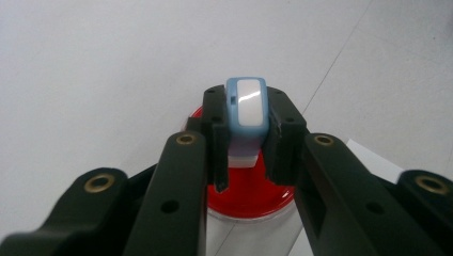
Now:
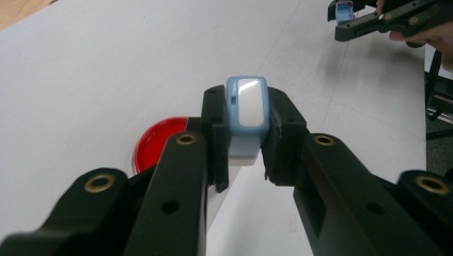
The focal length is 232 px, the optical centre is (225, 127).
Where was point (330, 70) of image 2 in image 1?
out of view
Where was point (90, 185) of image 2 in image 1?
on the gripper
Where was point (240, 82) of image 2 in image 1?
moved
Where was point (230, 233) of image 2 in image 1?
out of view
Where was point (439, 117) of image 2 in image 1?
out of view
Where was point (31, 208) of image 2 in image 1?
[45, 206]
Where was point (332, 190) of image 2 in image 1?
on the gripper
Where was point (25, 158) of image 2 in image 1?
[40, 135]
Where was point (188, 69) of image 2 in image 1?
[252, 22]
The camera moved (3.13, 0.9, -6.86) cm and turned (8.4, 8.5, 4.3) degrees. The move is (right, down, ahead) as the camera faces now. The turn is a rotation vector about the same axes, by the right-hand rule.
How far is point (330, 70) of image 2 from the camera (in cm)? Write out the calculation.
Match in image 1: out of view, so can't triangulate
Estimated depth ≈ 29.9 cm
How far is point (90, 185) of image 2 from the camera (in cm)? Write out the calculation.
Match in image 1: it moves with the camera, so can't triangulate
Estimated depth ≈ 6.0 cm
